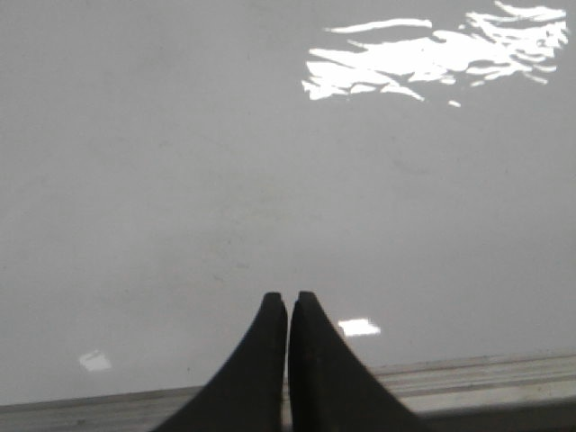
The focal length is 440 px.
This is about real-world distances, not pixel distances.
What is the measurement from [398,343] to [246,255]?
76 mm

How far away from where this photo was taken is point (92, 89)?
22.2cm

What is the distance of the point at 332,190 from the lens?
0.20 metres

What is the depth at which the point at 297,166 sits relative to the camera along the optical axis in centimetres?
20.8

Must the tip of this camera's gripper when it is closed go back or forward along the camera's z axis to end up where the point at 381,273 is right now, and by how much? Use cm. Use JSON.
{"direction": "forward", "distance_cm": 7.9}

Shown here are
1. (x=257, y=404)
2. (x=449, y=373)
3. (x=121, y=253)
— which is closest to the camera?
(x=257, y=404)

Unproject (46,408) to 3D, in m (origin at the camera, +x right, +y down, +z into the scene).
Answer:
(-0.106, 0.092, 0.195)

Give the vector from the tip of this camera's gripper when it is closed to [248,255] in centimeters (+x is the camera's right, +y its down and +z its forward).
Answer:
(-1.8, -0.7, 8.5)

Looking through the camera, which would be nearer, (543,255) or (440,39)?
(543,255)

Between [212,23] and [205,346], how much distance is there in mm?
155

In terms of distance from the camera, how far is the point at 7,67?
227 mm

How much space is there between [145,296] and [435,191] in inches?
5.48

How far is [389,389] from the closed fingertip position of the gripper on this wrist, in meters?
0.09

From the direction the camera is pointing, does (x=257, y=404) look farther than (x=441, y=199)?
No

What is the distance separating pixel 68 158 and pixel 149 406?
121 mm

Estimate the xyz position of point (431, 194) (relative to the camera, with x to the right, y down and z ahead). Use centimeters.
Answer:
(6.4, -0.1, 20.0)

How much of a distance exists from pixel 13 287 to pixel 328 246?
0.482 ft

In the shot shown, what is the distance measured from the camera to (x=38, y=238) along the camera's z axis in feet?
0.69

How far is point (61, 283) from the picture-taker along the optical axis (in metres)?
0.21

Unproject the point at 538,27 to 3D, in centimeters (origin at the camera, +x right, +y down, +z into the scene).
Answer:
(11.8, -8.0, 21.1)

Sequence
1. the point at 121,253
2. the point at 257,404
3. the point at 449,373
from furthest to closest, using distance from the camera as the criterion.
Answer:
the point at 121,253, the point at 449,373, the point at 257,404

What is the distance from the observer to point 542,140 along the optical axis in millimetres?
201

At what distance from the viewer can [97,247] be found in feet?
0.68

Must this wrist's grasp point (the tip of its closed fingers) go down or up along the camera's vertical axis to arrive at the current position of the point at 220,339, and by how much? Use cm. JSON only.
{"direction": "down", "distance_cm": 2.9}

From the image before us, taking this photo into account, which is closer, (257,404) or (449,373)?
(257,404)

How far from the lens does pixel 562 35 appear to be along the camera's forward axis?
20.9 centimetres

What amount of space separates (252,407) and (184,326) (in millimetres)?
141
